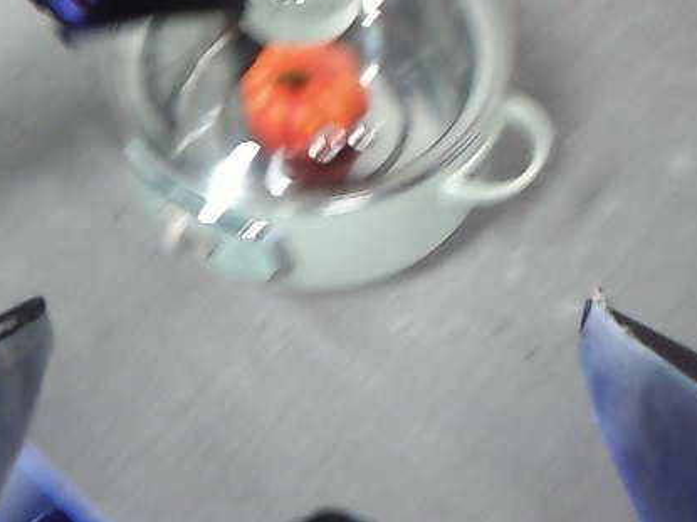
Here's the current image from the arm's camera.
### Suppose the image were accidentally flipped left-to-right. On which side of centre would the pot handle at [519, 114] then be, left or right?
left

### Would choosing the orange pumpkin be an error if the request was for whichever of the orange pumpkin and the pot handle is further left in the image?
no

